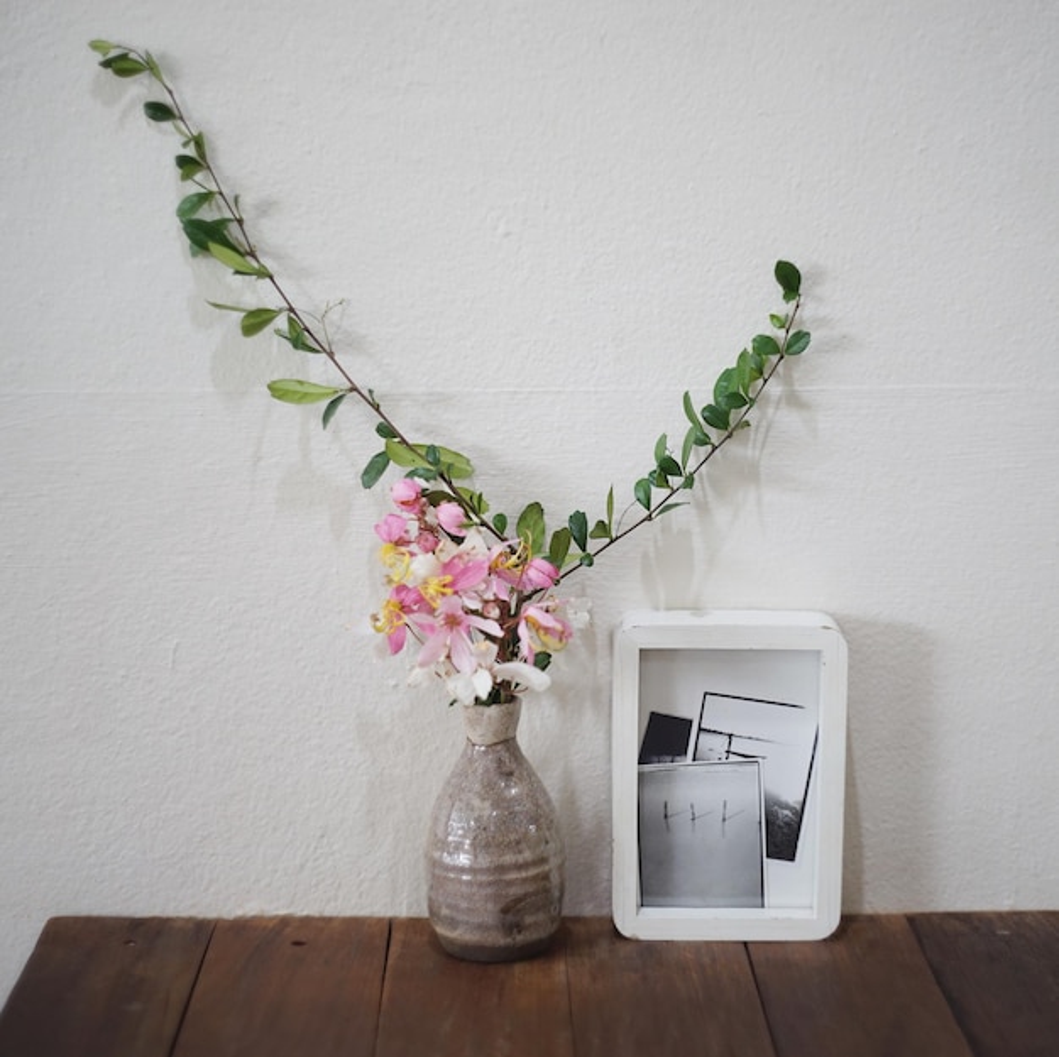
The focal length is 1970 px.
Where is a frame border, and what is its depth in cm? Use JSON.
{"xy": [824, 761], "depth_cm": 103.9}
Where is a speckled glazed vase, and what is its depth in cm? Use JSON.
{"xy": [494, 846], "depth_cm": 101.0}
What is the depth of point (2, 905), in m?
1.078
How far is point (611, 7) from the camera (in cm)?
100.3
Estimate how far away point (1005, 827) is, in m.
1.083
